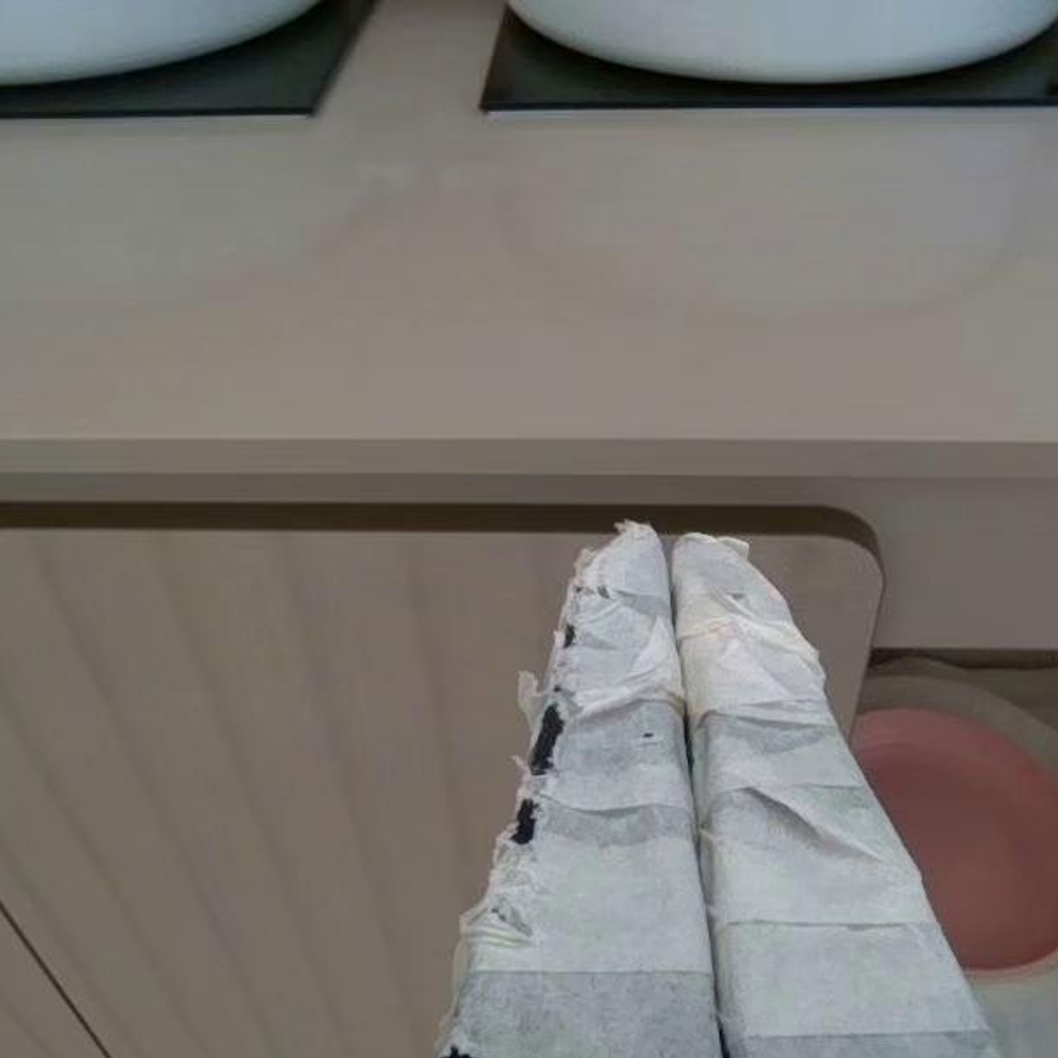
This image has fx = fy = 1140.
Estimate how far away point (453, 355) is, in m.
0.391
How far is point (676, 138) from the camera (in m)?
0.512
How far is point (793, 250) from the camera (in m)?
0.437
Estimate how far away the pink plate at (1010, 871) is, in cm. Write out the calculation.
Real span ≈ 17.7 cm
Endpoints: (930, 712), (1056, 961)
Apparent span = √((1056 − 930)² + (961 − 712)²) = 279 px
Depth = focal length × real span / apparent span = 1140 × 17.7 / 279 = 72.3 cm
